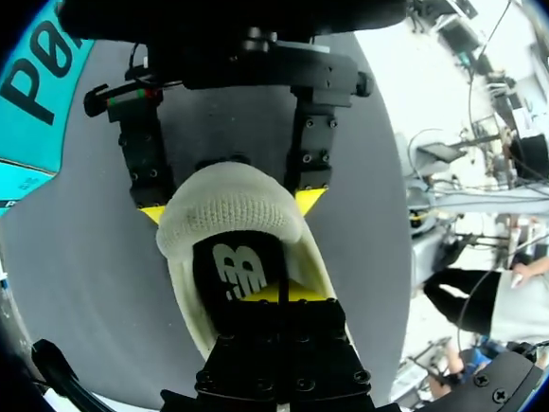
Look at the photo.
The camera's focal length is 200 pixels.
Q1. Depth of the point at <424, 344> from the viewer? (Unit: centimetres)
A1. roughly 121.3 cm

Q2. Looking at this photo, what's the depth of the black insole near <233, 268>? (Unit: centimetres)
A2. roughly 12.0 cm

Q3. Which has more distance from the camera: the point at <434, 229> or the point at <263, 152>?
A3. the point at <434, 229>

